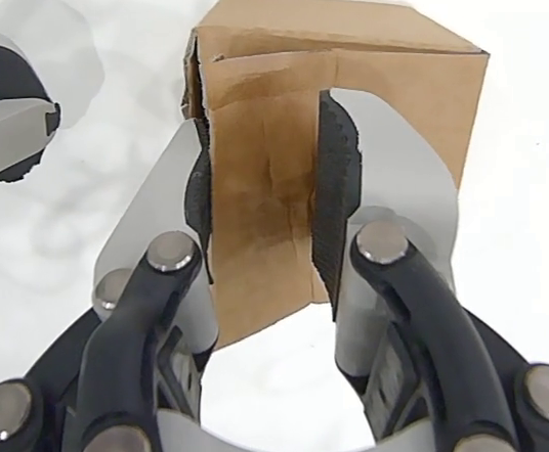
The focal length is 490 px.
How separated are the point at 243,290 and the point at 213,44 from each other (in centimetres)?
6.8

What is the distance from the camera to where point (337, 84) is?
4.64 inches

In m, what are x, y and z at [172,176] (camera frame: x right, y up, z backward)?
(-0.023, 0.011, -0.107)

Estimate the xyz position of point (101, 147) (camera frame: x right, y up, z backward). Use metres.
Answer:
(-0.082, 0.036, -0.231)

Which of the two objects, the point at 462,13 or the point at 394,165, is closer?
the point at 394,165

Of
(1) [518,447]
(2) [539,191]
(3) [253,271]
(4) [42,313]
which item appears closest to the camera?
(1) [518,447]

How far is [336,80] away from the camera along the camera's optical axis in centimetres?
11.7

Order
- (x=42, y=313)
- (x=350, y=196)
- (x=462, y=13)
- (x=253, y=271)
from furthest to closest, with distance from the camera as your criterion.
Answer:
1. (x=42, y=313)
2. (x=462, y=13)
3. (x=253, y=271)
4. (x=350, y=196)

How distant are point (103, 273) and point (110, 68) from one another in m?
0.146

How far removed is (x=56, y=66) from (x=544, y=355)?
0.298 metres

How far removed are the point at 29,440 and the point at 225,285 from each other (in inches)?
2.75

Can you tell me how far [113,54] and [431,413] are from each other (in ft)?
0.631

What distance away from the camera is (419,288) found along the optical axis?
3.12 inches

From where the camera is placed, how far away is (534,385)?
72 millimetres

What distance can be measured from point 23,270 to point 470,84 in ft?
0.804

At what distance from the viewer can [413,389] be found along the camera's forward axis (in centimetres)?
7.5

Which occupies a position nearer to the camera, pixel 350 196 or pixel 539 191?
pixel 350 196

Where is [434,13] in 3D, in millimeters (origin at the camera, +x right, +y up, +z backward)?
(65, 87, -187)

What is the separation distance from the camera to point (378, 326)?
86 millimetres

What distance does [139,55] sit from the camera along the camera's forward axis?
0.675ft

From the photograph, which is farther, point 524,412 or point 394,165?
point 394,165

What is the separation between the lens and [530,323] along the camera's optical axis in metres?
0.272

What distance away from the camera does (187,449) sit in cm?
6.6
